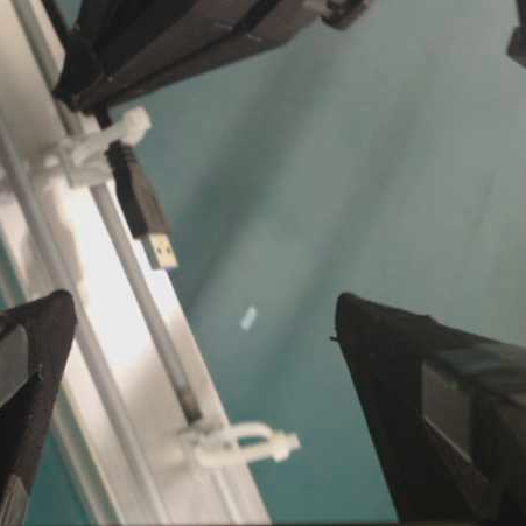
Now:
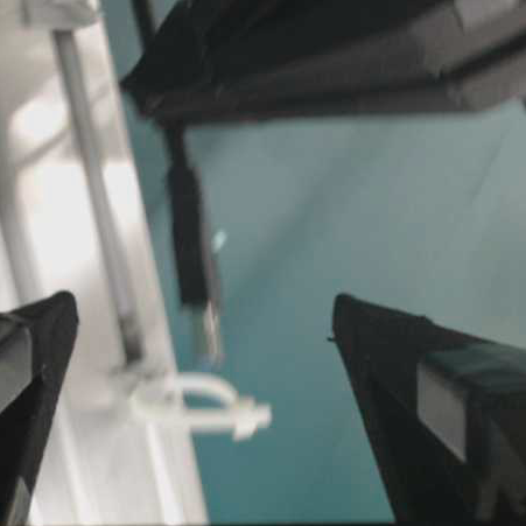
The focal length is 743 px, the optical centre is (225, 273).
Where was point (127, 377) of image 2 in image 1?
[190, 434]
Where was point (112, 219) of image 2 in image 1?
[157, 316]
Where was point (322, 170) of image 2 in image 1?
[330, 239]
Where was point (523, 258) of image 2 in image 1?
out of view
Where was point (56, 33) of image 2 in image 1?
[90, 190]
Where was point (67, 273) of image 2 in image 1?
[131, 364]
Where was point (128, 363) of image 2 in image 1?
[189, 424]
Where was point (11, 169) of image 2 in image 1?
[75, 295]
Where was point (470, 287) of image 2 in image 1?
[493, 309]
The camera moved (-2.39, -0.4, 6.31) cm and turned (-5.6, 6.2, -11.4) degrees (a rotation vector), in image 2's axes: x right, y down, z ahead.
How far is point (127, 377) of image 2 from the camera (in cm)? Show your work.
Match in image 1: (190, 434)
Lens distortion: small
With the camera's turn undone = (190, 434) rotated by (5.6, -6.2, 11.4) degrees = (86, 343)
Disparity in x = 86 - 127 = -41 px
Pixels from centre = 86 - 225 = -139 px
Depth = (focal length · move right - pixels from centre · move ahead) / disparity = (743 · (-2.39) - (-139) · 6.31) / (-41) = (-1775.77 - (-877.09)) / (-41) = -898.68 / (-41) = 21.9 cm
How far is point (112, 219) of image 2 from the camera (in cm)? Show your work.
Match in image 1: (157, 316)
Lens distortion: small
With the camera's turn undone = (157, 316) rotated by (5.6, -6.2, 11.4) degrees = (75, 221)
Disparity in x = 75 - 112 = -37 px
Pixels from centre = 75 - 225 = -150 px
Depth = (focal length · move right - pixels from centre · move ahead) / disparity = (743 · (-2.39) - (-150) · 6.31) / (-37) = (-1775.77 - (-946.5)) / (-37) = -829.27 / (-37) = 22.4 cm
